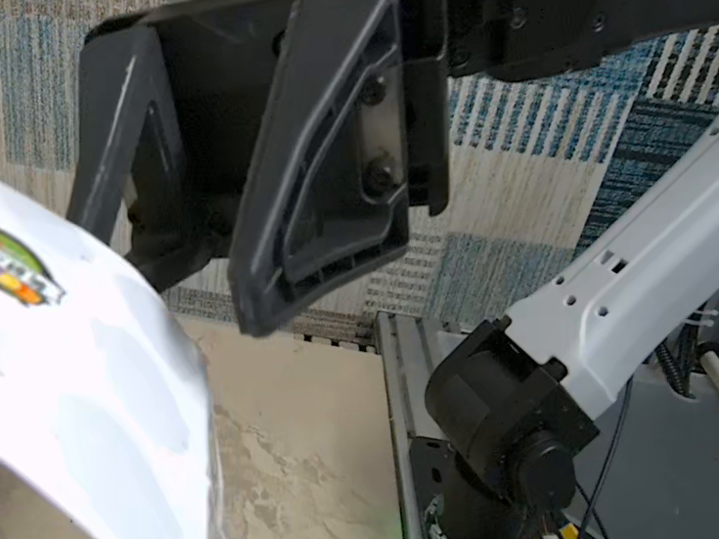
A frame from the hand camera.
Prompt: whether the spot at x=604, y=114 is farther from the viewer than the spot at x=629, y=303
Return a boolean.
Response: True

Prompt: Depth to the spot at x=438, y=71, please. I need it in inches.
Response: 7.2 inches

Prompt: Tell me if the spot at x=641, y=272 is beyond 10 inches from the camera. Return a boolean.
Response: True

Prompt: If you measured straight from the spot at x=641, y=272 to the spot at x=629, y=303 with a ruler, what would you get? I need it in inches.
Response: 0.7 inches

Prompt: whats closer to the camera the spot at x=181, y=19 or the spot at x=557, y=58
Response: The spot at x=181, y=19

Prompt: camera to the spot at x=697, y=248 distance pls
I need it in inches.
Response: 15.5 inches

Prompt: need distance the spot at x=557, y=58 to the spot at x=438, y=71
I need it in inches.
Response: 4.5 inches

